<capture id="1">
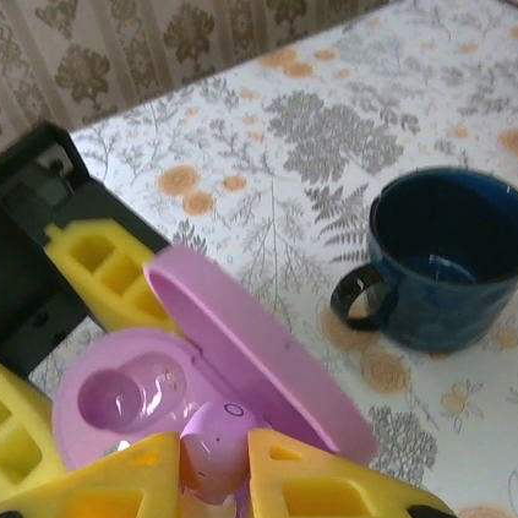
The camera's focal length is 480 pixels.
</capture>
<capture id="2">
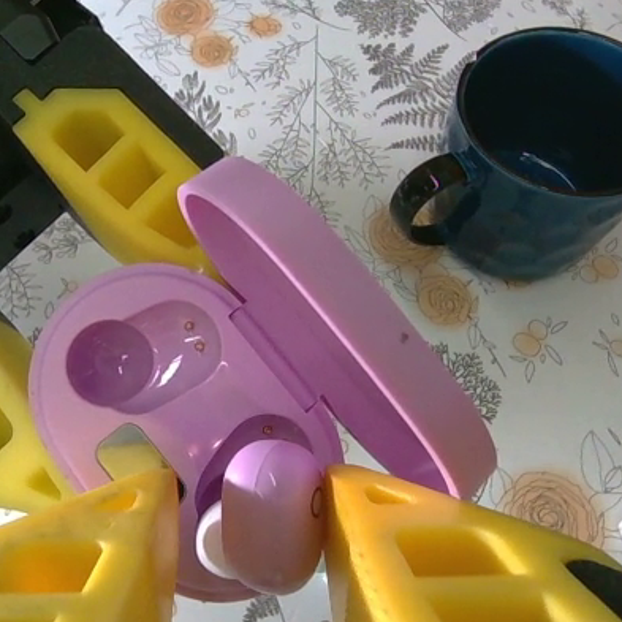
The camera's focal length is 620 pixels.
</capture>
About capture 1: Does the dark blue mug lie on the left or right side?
right
